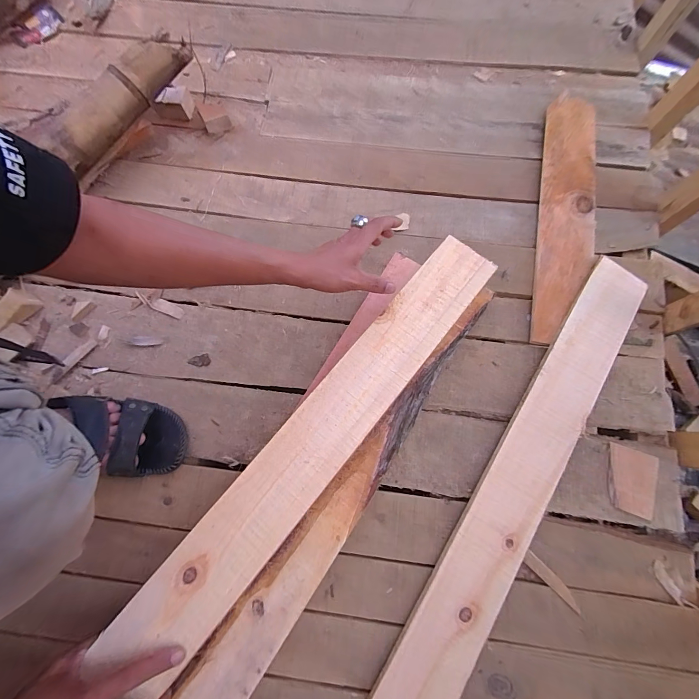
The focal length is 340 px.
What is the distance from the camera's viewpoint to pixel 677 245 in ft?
3.404

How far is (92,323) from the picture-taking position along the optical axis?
56.6 centimetres

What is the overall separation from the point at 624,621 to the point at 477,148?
0.767 meters

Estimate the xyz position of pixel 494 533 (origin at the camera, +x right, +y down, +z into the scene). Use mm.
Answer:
(190, 243, 444)

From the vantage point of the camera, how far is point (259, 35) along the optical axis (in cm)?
72.9

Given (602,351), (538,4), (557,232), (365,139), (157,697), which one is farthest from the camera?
(538,4)

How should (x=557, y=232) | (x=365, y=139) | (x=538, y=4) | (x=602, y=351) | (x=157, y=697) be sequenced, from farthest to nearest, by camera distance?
(x=538, y=4) > (x=365, y=139) > (x=557, y=232) > (x=602, y=351) > (x=157, y=697)

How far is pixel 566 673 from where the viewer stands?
1.375ft

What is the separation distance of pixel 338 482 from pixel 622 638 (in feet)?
1.335

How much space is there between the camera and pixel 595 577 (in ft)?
1.470

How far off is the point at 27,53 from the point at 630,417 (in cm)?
135.2

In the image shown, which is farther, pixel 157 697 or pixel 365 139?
pixel 365 139

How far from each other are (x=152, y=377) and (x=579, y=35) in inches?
42.43

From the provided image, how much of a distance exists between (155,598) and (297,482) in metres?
0.186

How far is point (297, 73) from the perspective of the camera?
27.80 inches

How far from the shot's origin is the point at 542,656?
0.424m

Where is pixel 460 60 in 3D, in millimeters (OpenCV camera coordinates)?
(229, -599, 697)

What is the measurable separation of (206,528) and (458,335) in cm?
41.7

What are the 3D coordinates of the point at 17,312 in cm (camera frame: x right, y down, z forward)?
(-53.5, -6.0, 54.3)

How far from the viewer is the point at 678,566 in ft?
1.468

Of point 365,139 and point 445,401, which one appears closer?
point 445,401

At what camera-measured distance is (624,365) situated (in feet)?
1.720

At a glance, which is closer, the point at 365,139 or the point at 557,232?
the point at 557,232
